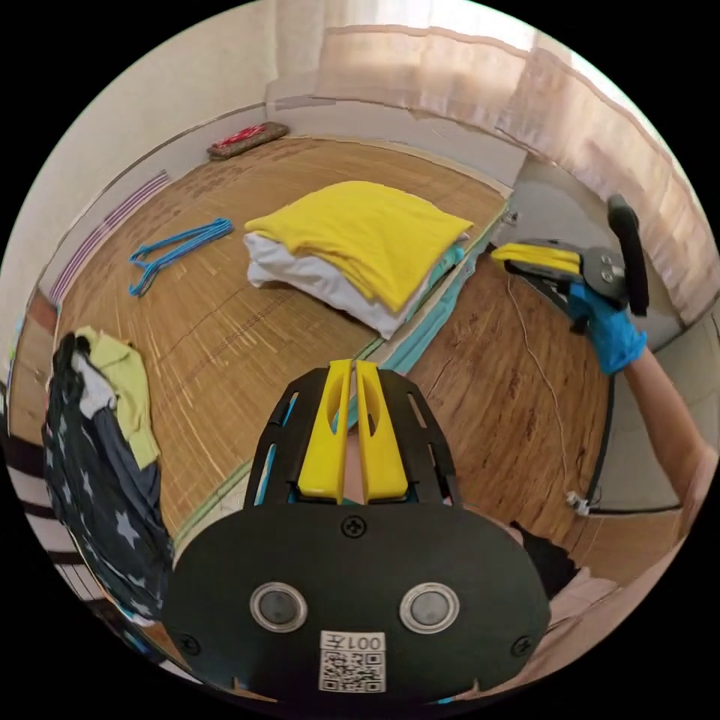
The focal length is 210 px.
Of pixel (387, 175) and pixel (393, 463), the one nearer the lens is pixel (393, 463).
Of pixel (241, 411) and pixel (454, 268), the one nearer the lens is pixel (241, 411).
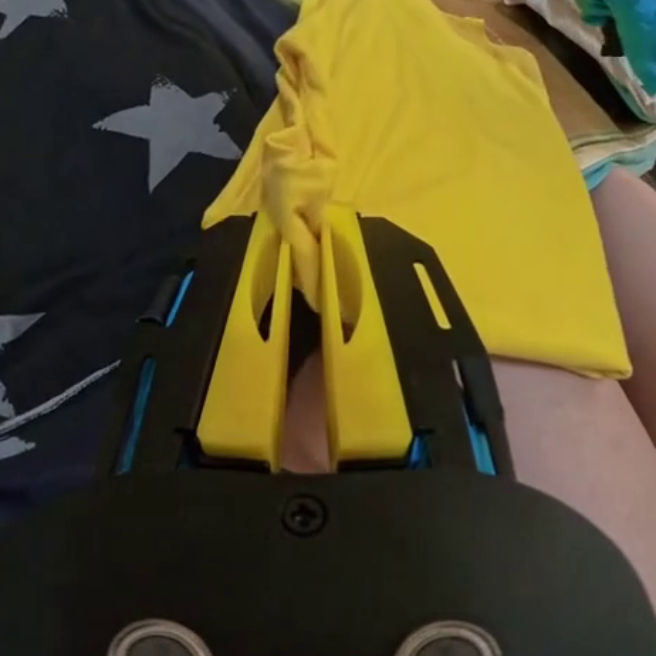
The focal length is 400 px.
Of pixel (249, 56) and pixel (105, 337), the one nearer the lens is pixel (105, 337).
Of pixel (270, 40) and pixel (93, 253), the one nearer the lens is pixel (93, 253).
